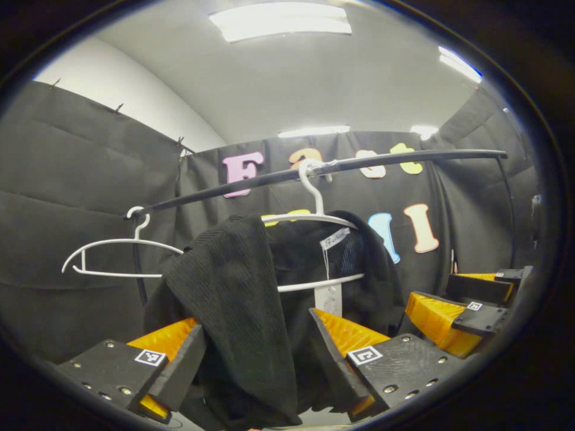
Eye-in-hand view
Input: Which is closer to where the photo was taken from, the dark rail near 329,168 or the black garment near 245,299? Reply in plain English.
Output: Comparing how far the dark rail near 329,168 and the black garment near 245,299 are from the camera, the nearer is the black garment.
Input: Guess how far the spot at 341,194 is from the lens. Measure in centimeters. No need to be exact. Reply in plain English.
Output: Looking through the camera, the spot at 341,194 is about 104 cm away.
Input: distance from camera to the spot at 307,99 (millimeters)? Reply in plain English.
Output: The distance from the camera to the spot at 307,99 is 2169 mm.
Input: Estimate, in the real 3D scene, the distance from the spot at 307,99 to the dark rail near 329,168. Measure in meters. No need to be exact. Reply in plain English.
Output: The distance of the spot at 307,99 from the dark rail near 329,168 is about 2.56 m.
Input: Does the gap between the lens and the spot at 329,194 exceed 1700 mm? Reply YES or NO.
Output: NO
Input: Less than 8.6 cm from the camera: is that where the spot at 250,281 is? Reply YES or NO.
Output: NO
